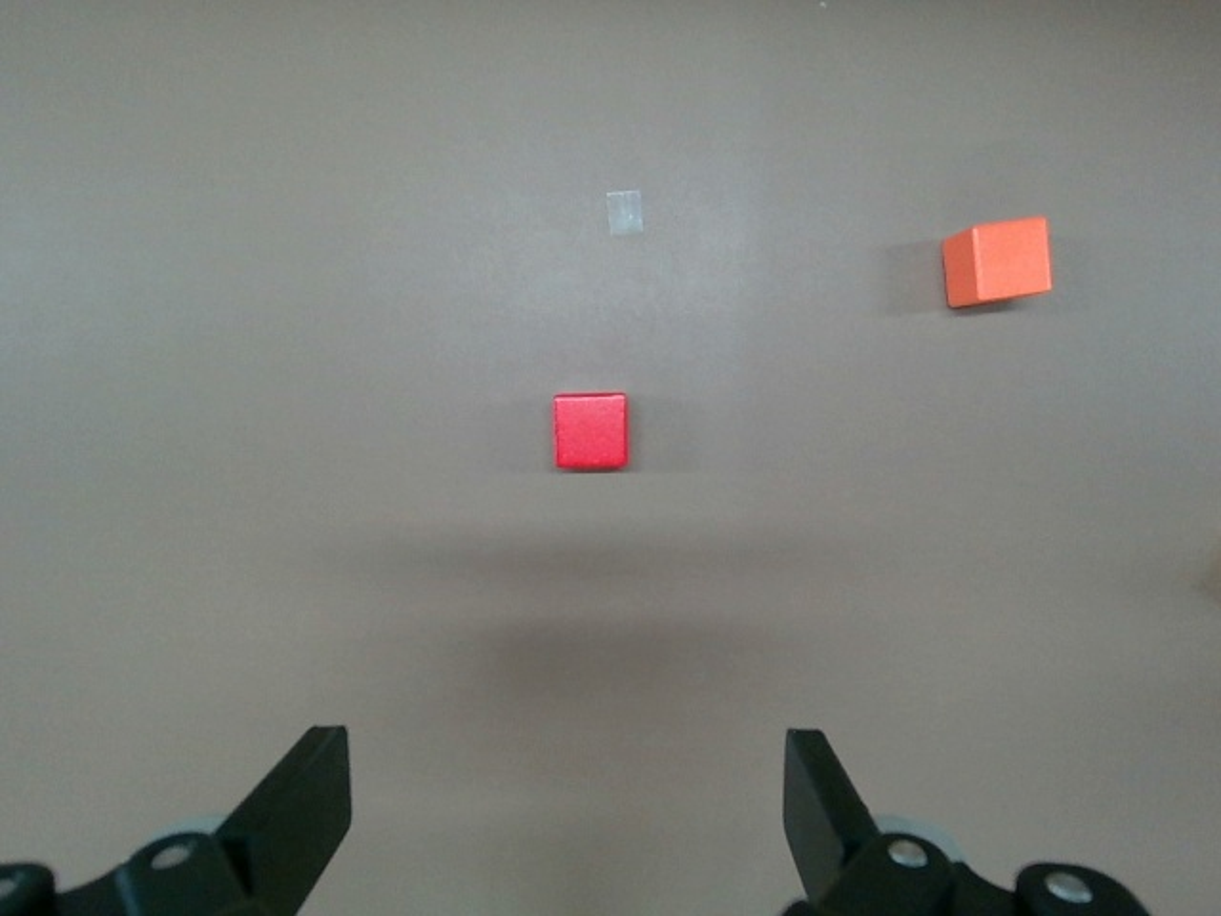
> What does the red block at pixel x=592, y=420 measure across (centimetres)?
4.9 cm
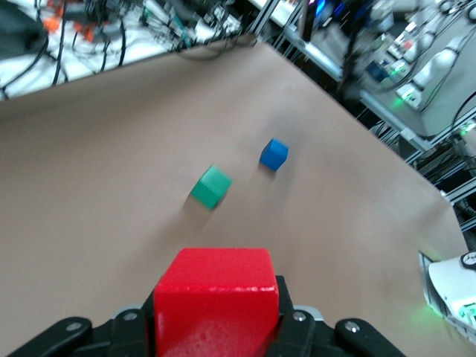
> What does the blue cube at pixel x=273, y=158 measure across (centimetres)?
6.0 cm
